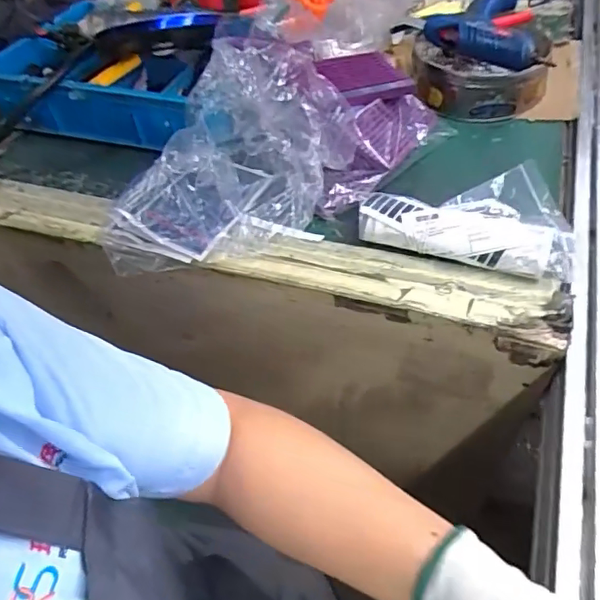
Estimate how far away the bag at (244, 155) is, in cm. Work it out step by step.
Edge pixels: (276, 39), (130, 275)
Physical size ≈ 29.2 cm
Size in the image = √((276 − 130)² + (275 − 39)²) = 278 px
Focal length ≈ 520 px
Distance from the camera = focal length × physical size ÷ size in the image = 520 × 29.2 ÷ 278 = 54.6 cm
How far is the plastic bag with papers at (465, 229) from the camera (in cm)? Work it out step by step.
Edge pixels: (359, 204), (573, 237)
Physical size ≈ 22.1 cm
Size in the image = √((573 − 359)² + (237 − 204)²) = 217 px
Distance from the camera = focal length × physical size ÷ size in the image = 520 × 22.1 ÷ 217 = 53.0 cm
